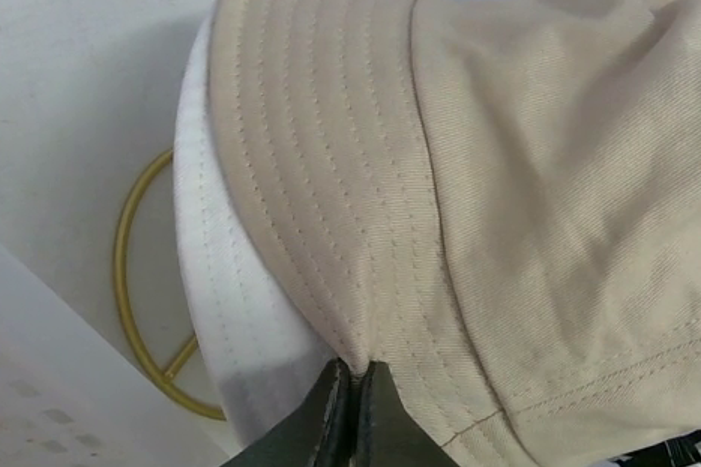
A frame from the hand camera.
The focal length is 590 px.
I need to know whether the white brim located at (263, 356) is less than 10 mm from the hand's fingertips.
Options: No | Yes
Answer: No
I need to know whether the beige hat located at (557, 198) is less than 100 mm from the hand's fingertips.
Options: Yes | No
Answer: Yes
